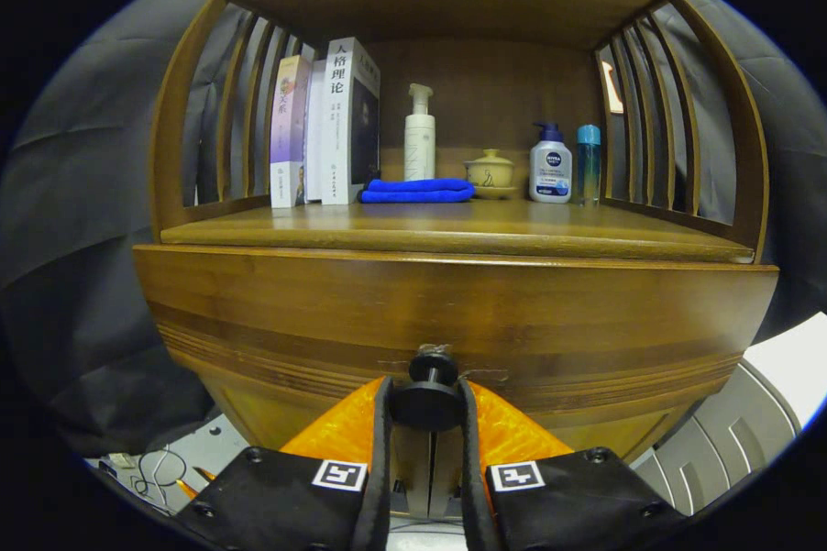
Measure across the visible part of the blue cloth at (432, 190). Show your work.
True size ≈ 13.2 cm
Edges: (362, 191), (473, 190)
Apparent size = √((473 - 362)² + (191 - 190)²) = 111 px
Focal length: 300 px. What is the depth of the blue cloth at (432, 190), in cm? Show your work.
Depth = focal length · true size / apparent size = 300 · 13.2 / 111 = 35.7 cm
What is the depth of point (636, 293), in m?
0.143
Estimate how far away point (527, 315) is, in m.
0.154
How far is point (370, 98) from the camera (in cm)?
38.5
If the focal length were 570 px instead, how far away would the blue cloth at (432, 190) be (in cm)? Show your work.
Depth = focal length · true size / apparent size = 570 · 13.2 / 111 = 67.8 cm
